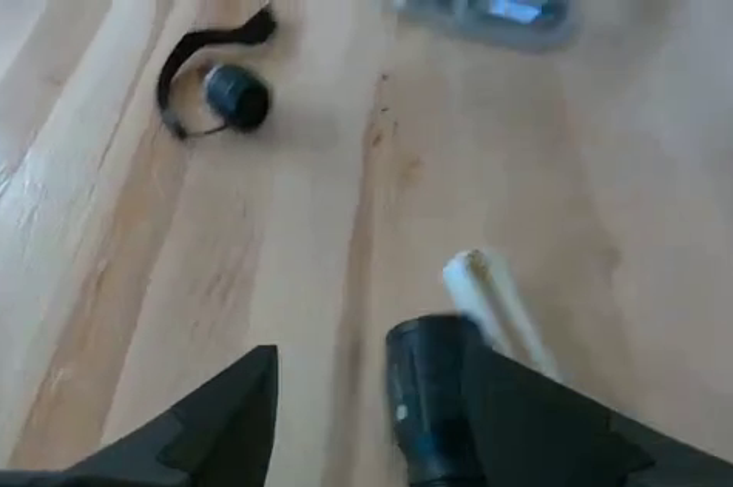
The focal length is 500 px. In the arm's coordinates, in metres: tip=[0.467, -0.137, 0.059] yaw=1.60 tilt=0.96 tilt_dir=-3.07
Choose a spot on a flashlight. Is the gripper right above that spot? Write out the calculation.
Flashlight: at (431, 413)
Where the gripper would land: (370, 450)
Offset right in the picture ~ 0.018 m
Offset up in the picture ~ 0.004 m
Picture right, in the arm's axes = (cos(yaw), sin(yaw)) = (cos(1.60), sin(1.60)) = (-0.029, 1.000)
Picture up, in the arm's axes = (-sin(yaw), cos(yaw)) = (-1.000, -0.029)
Move = offset right * picture right + offset up * picture up = 0.018 * (-0.029, 1.000) + 0.004 * (-1.000, -0.029) = (-0.005, 0.018) m
Goal = tip + move = (0.467, -0.137) + (-0.005, 0.018) = (0.462, -0.119) m
Length of the move = sqrt((-0.005)**2 + 0.018**2) = 0.019 m
Lined up (within 0.02 m)? 0.019 < 0.02, so yes
